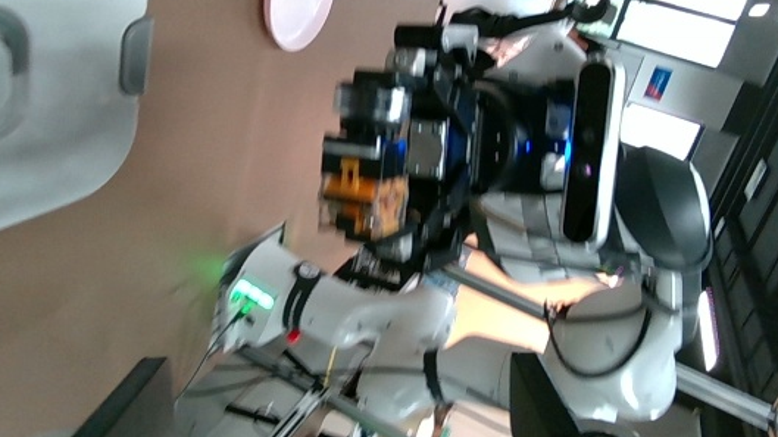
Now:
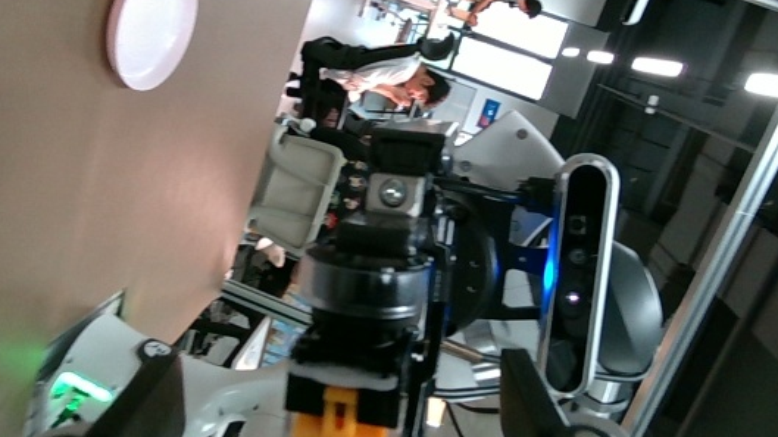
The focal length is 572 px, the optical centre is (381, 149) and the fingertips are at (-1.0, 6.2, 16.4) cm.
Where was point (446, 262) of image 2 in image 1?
[465, 128]
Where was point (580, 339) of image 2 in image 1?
[593, 204]
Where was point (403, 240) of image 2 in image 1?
[393, 76]
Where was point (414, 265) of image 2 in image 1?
[394, 88]
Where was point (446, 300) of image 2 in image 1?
[469, 162]
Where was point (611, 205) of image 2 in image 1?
[614, 94]
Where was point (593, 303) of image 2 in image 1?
[601, 173]
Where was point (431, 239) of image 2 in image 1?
[433, 95]
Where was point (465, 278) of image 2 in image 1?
[493, 151]
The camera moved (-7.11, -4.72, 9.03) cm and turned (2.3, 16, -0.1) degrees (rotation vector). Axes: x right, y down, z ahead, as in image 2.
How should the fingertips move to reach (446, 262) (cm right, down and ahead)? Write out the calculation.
Same point in image 1: (465, 128)
Lens distortion: small
With the camera's turn undone = (465, 128) rotated by (-2.3, -16, 0.1) degrees = (304, 151)
Shift in x = 304 − 446 = -142 px
Pixels from centre = 304 − 381 = -77 px
Depth = (focal length × move right − pixels from centre × move ahead) / shift = (572 × (-7.11) − (-77) × 9.03) / (-142) = (-4066.92 − (-695.31)) / (-142) = -3371.61 / (-142) = 23.7 cm
Right of the camera = (x − centre x) × depth / focal length = (446 − 381) × 23.7 / 572 = 2.7 cm
Down from the camera = (y − centre y) × depth / focal length = (262 − 149) × 23.7 / 572 = 4.7 cm
From the fingertips = (right, down, depth) − fingertips = (2.7, 4.7, 23.7) − (-1.0, 6.2, 16.4) = (3.7, -1.5, 7.3) cm
Between the fingers? no
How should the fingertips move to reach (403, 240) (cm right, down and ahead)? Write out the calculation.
Same point in image 1: (393, 76)
Lens distortion: small
With the camera's turn undone = (393, 76) rotated by (-2.3, -16, 0.1) degrees = (230, 97)
Shift in x = 230 − 403 = -173 px
Pixels from centre = 230 − 381 = -151 px
Depth = (focal length × move right − pixels from centre × move ahead) / shift = (572 × (-7.11) − (-151) × 9.03) / (-173) = (-4066.92 − (-1363.53)) / (-173) = -2703.39 / (-173) = 15.6 cm
Right of the camera = (x − centre x) × depth / focal length = (403 − 381) × 15.6 / 572 = 0.6 cm
Down from the camera = (y − centre y) × depth / focal length = (240 − 149) × 15.6 / 572 = 2.5 cm
From the fingertips = (right, down, depth) − fingertips = (0.6, 2.5, 15.6) − (-1.0, 6.2, 16.4) = (1.6, -3.7, -0.8) cm
Between the fingers? no
